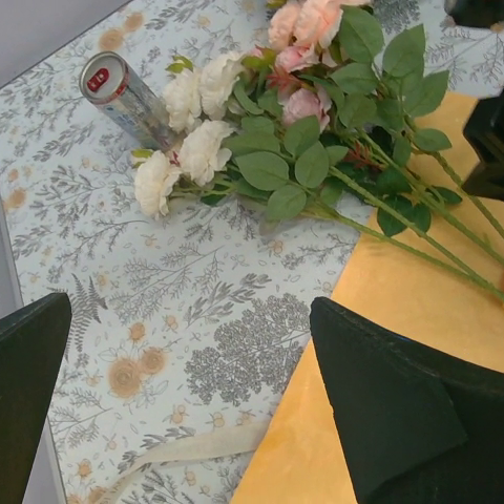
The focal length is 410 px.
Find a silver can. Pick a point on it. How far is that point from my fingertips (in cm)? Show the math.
Where the fingertips would meet: at (188, 305), depth ≈ 14.9 cm
Silver can: at (110, 84), depth ≈ 38.8 cm
Ahead = object depth − fingertip depth = 38.8 − 14.9 = 23.9 cm
Right of the fingertips ≈ -7.6 cm
Down from the fingertips ≈ -18.0 cm
Total distance = √(ahead² + right² + down²) = √(23.9² + (-7.6)² + (-18.0)²) = 30.9 cm
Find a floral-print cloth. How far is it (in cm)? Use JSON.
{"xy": [190, 335], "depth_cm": 46.1}
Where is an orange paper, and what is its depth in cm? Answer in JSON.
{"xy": [408, 296], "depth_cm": 38.5}
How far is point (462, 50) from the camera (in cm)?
40.4
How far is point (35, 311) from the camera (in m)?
0.122
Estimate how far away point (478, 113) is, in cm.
21.2
